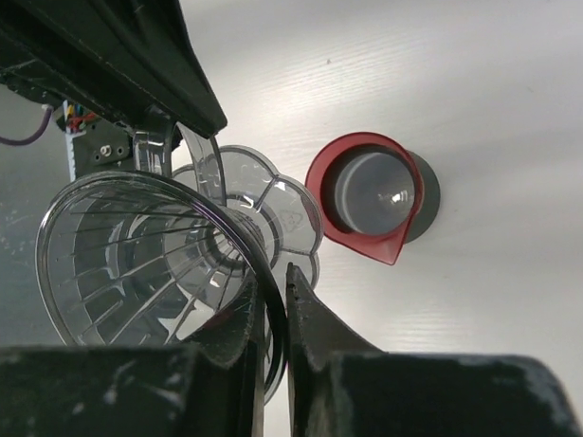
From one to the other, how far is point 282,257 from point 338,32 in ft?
0.897

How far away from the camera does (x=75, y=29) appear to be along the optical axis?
91 millimetres

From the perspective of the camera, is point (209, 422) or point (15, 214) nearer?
point (209, 422)

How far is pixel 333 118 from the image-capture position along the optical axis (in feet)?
1.204

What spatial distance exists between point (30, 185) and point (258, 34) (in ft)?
1.345

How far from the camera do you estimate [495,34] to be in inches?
12.30

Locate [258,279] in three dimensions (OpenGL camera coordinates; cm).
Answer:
(-1.1, -2.0, -12.2)

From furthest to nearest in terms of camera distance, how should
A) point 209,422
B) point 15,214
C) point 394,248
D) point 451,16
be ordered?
1. point 15,214
2. point 451,16
3. point 394,248
4. point 209,422

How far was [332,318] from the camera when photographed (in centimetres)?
9.2

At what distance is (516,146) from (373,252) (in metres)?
0.169

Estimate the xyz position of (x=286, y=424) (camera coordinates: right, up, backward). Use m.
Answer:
(-0.001, -0.033, -0.059)

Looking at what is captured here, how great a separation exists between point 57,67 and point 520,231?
0.333 meters

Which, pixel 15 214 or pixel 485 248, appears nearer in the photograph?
pixel 485 248

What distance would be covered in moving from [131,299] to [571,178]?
1.083 ft

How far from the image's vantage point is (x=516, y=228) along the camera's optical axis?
12.18 inches

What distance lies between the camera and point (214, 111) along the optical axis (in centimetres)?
13.2

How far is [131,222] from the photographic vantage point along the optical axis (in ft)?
0.559

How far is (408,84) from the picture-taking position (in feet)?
1.114

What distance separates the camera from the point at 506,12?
309 millimetres

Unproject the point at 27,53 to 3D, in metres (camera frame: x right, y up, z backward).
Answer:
(-0.068, 0.043, -0.095)

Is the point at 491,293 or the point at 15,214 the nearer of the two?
the point at 491,293

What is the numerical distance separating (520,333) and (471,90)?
0.691 ft

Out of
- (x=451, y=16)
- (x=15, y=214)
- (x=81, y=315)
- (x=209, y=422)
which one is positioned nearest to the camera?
(x=209, y=422)
